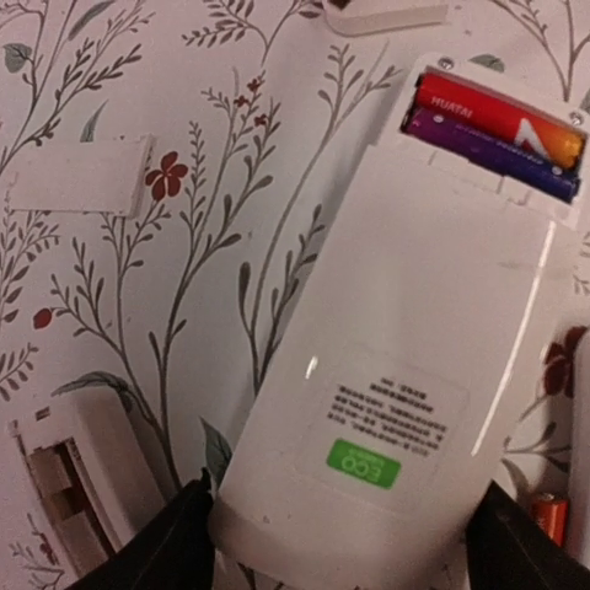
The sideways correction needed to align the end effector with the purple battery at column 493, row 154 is 3.7 centimeters right.
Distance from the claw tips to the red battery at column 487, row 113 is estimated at 10.2 centimeters.
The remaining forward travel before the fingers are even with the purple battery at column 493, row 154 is 3.6 centimeters.
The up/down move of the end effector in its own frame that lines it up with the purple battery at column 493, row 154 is 7.6 centimeters up.
